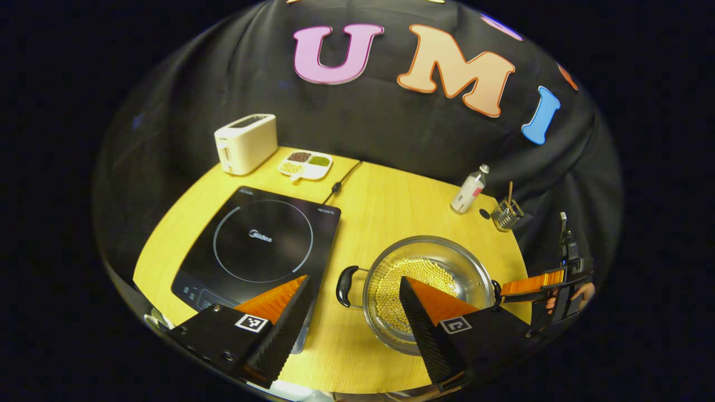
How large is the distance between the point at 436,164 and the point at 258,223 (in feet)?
1.864

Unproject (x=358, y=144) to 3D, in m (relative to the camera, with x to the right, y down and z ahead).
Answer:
(0.001, -0.233, 0.569)

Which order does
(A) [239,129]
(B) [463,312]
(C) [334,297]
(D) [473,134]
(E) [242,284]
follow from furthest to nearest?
(D) [473,134]
(A) [239,129]
(C) [334,297]
(E) [242,284]
(B) [463,312]

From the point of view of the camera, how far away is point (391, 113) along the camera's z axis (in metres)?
0.463

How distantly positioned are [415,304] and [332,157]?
0.594 meters

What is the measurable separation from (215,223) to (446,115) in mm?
666

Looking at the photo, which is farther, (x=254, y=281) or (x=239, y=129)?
(x=239, y=129)

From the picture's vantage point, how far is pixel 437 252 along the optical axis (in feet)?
1.036

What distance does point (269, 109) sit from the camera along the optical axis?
507 millimetres

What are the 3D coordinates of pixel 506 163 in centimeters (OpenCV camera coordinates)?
(54.9, -17.4, 47.3)

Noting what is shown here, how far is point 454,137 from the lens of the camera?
47.1 centimetres

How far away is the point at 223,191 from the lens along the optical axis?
40.0 centimetres

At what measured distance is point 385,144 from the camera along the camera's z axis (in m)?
0.551

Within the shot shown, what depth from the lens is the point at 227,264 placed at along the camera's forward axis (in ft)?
0.723

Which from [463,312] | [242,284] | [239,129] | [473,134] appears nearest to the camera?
[463,312]

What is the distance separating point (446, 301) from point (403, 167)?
0.565 meters

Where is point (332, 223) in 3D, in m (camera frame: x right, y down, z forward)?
(-0.051, 0.039, 0.340)

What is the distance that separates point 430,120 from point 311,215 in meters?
0.454

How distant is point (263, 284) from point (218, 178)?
43.9 cm

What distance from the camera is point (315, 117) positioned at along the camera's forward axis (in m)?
0.518

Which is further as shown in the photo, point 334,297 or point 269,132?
point 269,132

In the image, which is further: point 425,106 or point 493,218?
point 493,218

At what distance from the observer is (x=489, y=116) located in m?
0.376
